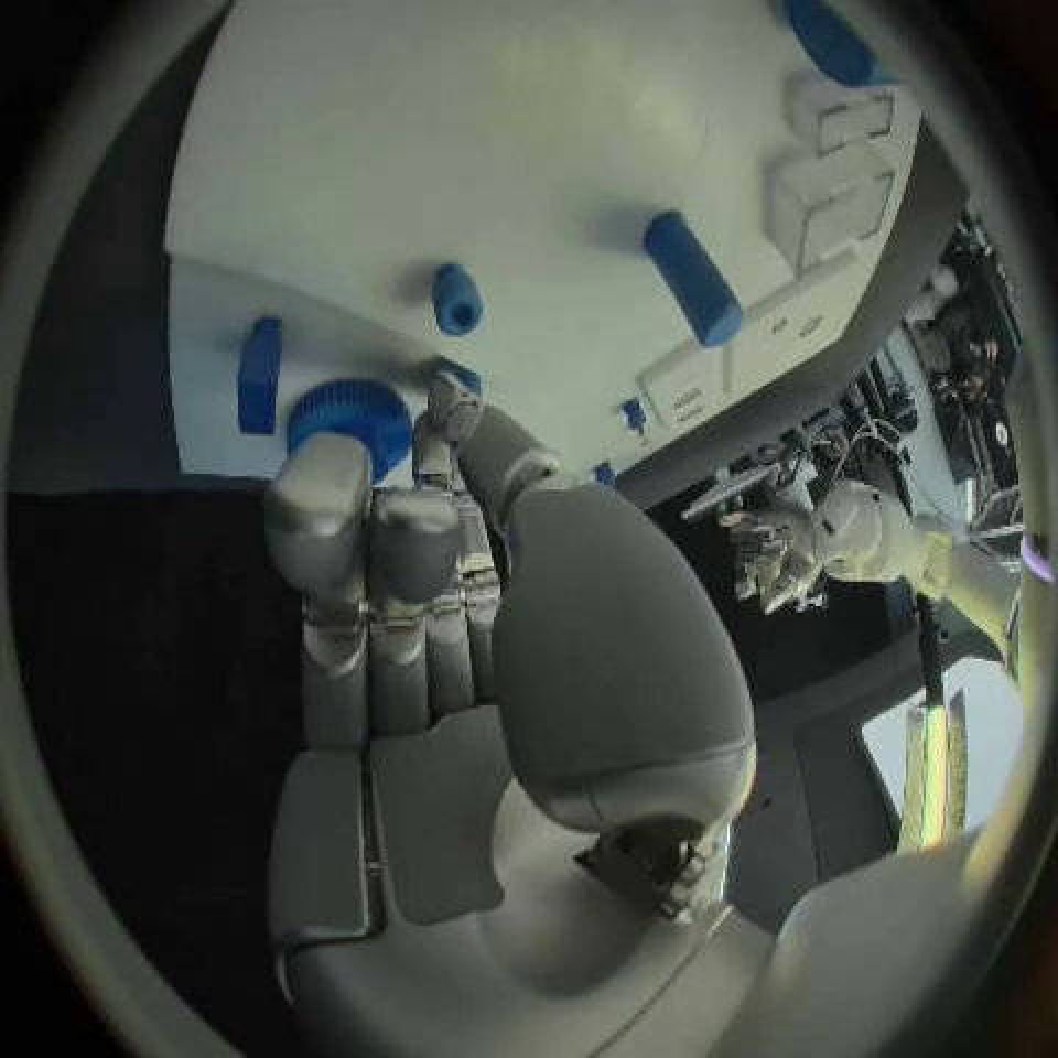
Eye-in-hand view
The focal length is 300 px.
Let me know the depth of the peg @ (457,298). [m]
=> approximately 0.06 m
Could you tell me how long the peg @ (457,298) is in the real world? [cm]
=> approximately 2 cm
